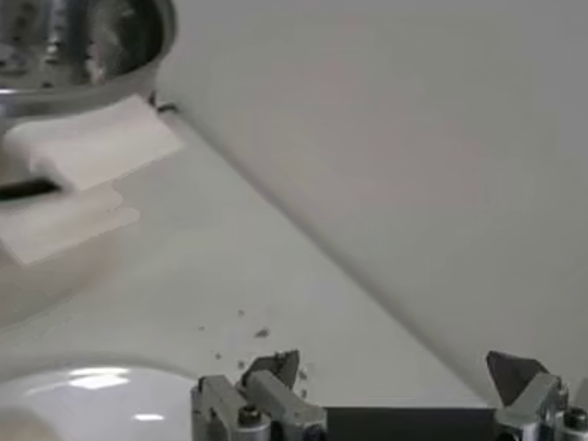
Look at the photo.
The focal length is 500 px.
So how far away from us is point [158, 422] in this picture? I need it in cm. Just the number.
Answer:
37.1
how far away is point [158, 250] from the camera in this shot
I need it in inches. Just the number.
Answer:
19.1
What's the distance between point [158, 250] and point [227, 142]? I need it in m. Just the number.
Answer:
0.202
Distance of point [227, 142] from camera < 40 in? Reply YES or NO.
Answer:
YES
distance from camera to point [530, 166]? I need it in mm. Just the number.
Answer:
435
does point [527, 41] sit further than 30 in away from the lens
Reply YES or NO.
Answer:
NO
